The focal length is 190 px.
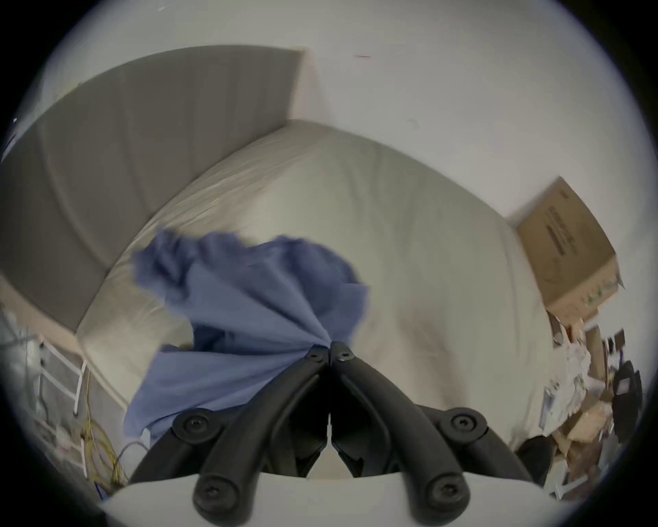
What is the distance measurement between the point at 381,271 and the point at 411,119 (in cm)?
79.5

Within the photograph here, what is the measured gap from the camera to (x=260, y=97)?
48.5cm

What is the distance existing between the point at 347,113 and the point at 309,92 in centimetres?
21.7

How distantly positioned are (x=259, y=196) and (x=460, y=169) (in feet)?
3.198

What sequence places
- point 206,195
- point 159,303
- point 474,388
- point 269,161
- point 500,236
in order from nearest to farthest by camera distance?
point 159,303 < point 474,388 < point 206,195 < point 269,161 < point 500,236

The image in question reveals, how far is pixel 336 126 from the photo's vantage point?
807 millimetres

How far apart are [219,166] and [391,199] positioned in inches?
20.62

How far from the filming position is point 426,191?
655mm

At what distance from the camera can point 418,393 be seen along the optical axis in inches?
10.40

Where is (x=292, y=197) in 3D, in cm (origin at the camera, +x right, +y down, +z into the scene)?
(-8.8, -16.0, 44.7)

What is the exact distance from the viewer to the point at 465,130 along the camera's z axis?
622 millimetres

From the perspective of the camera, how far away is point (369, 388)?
64 mm

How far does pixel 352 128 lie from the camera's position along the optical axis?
797mm

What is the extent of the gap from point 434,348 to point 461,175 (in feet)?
3.079

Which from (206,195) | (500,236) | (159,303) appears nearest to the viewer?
(159,303)

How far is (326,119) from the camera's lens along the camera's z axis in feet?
2.589

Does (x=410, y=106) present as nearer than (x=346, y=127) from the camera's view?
Yes

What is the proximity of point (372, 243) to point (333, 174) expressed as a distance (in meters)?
0.269

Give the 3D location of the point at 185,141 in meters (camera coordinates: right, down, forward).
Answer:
(-0.339, -0.290, 0.316)

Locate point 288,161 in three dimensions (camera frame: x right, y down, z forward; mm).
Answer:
(-126, -317, 542)

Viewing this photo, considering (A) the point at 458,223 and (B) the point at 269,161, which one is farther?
(A) the point at 458,223

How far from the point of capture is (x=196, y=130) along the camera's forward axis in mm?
329

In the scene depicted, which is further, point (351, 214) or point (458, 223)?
point (458, 223)
